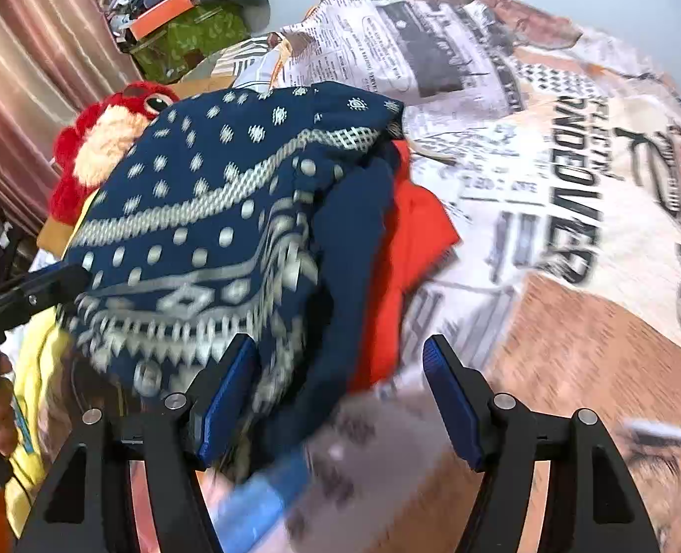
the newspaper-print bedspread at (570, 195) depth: 16.2 centimetres.
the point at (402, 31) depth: 27.7 centimetres.
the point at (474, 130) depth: 25.1 centimetres.
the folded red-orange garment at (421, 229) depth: 18.5 centimetres.
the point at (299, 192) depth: 17.4 centimetres.
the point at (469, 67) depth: 27.4 centimetres.
